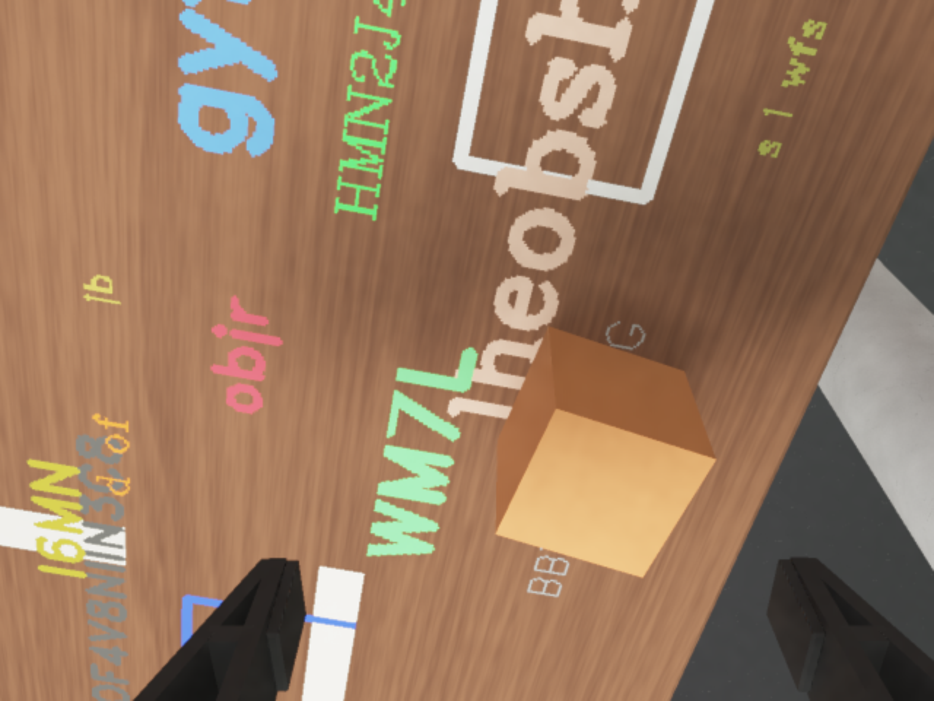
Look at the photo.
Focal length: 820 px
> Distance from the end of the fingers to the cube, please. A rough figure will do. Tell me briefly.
approx 4 cm
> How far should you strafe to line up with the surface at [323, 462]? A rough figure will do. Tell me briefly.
Something like 5 cm left.
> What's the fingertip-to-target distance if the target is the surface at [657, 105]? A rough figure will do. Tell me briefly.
Close to 10 cm.
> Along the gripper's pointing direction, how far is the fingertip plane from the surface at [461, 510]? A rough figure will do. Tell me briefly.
7 cm in the pointing direction.
